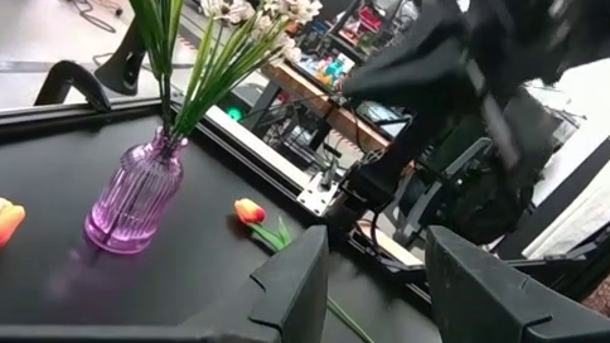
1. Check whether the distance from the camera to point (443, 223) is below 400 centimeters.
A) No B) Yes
B)
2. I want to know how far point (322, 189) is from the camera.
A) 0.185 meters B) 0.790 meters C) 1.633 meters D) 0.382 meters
B)
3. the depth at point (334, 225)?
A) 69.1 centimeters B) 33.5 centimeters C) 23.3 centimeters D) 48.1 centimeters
A)
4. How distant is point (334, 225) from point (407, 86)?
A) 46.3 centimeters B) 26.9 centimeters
A)
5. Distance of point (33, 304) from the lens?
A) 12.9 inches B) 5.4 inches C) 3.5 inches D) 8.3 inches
A)
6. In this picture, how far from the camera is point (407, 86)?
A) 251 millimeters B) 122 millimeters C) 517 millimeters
A)
